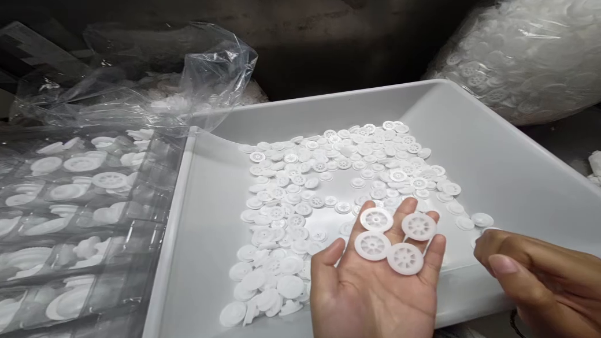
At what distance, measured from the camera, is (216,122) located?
0.282 m

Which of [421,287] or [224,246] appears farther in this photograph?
[224,246]

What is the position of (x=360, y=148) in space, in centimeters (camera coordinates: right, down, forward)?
(11.7, -5.4, 35.5)

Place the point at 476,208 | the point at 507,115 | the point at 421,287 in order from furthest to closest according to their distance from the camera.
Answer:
the point at 507,115 > the point at 476,208 > the point at 421,287

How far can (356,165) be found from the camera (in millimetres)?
337

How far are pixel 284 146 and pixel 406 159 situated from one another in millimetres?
242

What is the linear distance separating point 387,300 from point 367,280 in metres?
0.020

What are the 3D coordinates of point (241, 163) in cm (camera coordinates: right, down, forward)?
(-10.3, -1.2, 36.0)

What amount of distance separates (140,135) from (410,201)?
14.62 inches

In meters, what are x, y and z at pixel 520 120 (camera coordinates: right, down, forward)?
(0.405, -0.122, 0.289)

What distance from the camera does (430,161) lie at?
313 millimetres

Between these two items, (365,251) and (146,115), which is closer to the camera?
(365,251)

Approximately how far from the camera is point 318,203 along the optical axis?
295mm

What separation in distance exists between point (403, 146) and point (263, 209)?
30.5cm

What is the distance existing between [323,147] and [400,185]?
0.583 feet

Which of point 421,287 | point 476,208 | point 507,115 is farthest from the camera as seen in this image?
point 507,115

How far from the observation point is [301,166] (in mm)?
353

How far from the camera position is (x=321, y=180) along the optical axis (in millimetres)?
327

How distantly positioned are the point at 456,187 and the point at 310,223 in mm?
249

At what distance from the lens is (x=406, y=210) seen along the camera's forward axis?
0.473 feet

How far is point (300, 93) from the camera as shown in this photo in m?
0.567

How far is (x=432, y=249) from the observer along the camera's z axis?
0.407 feet

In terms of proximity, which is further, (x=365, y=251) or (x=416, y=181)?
(x=416, y=181)
